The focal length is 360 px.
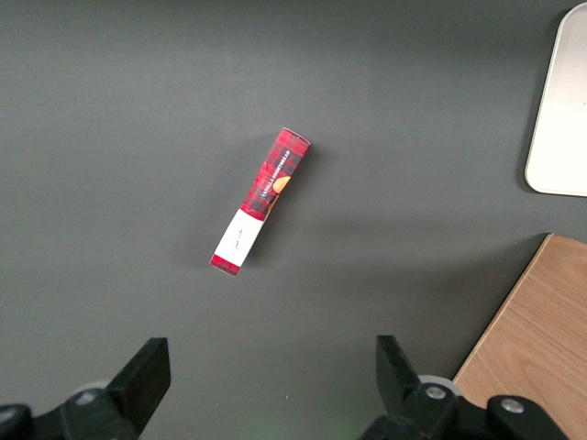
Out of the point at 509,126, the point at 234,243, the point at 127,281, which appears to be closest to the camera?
the point at 234,243

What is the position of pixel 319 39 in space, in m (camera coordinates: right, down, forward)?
(0.033, -0.261, 0.499)

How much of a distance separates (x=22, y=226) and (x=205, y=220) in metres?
0.291

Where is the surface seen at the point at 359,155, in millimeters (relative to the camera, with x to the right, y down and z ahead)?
(97, -106, 541)

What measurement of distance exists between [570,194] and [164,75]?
2.128 ft

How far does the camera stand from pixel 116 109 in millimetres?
521

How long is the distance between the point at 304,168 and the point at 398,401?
0.462 meters

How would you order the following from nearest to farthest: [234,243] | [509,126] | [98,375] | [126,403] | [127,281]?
[126,403]
[234,243]
[509,126]
[127,281]
[98,375]

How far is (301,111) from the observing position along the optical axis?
52.3cm

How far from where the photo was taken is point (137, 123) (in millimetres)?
525

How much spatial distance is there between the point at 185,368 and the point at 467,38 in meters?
0.692

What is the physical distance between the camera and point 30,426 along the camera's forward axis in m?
0.093

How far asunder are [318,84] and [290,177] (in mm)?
144

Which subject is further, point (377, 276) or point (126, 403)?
point (377, 276)

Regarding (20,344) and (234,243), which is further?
(20,344)

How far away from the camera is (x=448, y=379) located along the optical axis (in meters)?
0.646

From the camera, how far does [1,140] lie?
42.4cm

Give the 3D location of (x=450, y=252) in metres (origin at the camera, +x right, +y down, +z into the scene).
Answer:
(0.254, 0.046, 0.582)

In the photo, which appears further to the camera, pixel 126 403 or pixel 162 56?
pixel 162 56

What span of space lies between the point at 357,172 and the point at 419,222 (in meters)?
0.130

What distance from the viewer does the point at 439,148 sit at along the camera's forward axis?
54.1 centimetres

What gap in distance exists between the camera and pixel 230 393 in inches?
25.31

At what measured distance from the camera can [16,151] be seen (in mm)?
534
